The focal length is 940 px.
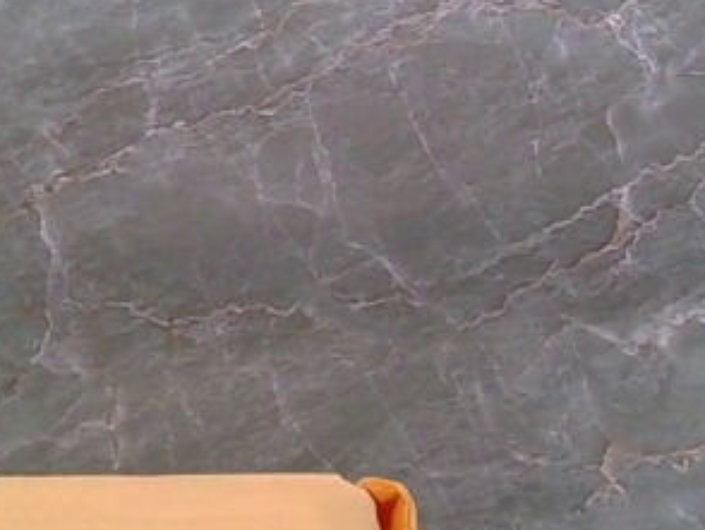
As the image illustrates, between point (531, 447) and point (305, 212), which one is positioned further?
point (305, 212)

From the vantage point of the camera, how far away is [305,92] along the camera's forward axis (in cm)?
22.9

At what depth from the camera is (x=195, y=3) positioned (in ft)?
0.794

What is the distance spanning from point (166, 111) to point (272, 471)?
93 mm

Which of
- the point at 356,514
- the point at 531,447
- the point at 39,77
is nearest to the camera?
the point at 356,514

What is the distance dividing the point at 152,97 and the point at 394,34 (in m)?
0.062

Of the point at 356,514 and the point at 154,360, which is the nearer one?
the point at 356,514

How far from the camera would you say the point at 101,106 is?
238mm

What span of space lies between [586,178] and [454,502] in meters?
0.077

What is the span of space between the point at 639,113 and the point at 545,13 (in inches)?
1.34

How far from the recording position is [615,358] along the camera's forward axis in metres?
0.198

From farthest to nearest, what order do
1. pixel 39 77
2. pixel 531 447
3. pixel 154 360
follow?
pixel 39 77 → pixel 154 360 → pixel 531 447

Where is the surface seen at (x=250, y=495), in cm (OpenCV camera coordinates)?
(-1.0, 2.2, 9.0)

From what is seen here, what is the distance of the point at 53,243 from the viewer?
22.9cm

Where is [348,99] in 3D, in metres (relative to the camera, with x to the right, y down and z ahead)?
(-0.001, -0.040, 0.226)

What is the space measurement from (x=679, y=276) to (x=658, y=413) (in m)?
0.030

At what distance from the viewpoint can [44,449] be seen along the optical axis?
21.4 cm

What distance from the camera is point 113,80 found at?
9.43 inches

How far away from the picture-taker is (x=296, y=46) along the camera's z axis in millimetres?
233

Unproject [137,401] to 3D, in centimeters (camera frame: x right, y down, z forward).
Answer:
(-4.9, 3.1, 21.4)

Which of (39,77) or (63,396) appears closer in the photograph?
(63,396)

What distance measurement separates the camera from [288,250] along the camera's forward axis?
218 mm

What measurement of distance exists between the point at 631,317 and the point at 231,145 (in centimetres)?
10.2
